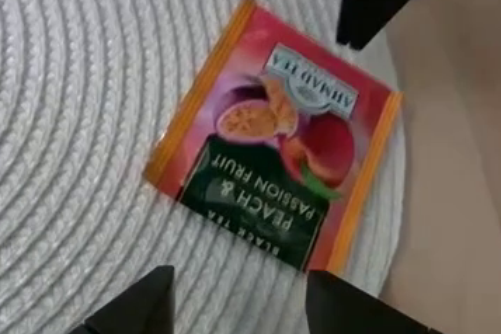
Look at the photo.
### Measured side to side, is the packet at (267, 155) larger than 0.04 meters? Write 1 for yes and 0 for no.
1

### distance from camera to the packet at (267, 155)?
Estimated at 0.143 meters.

